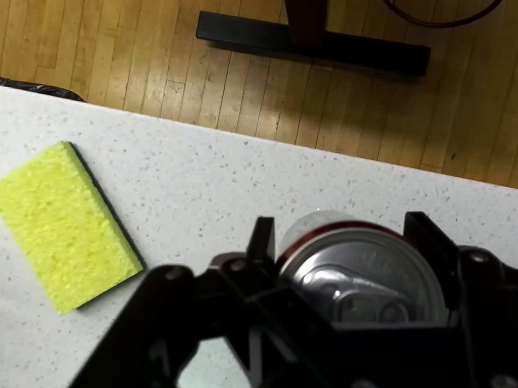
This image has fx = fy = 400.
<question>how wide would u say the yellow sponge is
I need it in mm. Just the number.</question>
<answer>72</answer>
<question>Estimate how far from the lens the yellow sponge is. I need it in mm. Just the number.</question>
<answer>292</answer>
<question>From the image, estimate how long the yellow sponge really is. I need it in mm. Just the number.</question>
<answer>109</answer>
